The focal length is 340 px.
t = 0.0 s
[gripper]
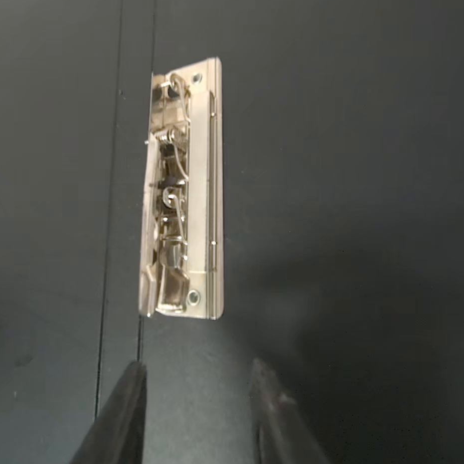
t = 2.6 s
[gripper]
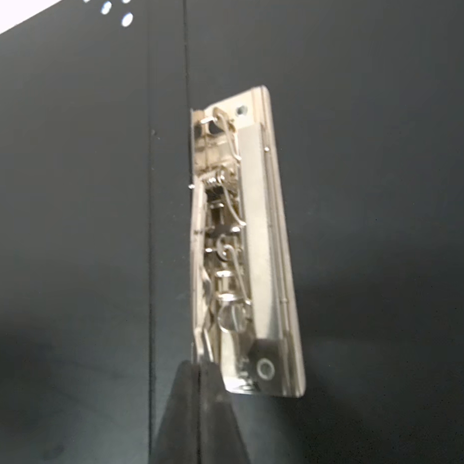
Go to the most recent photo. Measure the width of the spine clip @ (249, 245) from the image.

36 mm

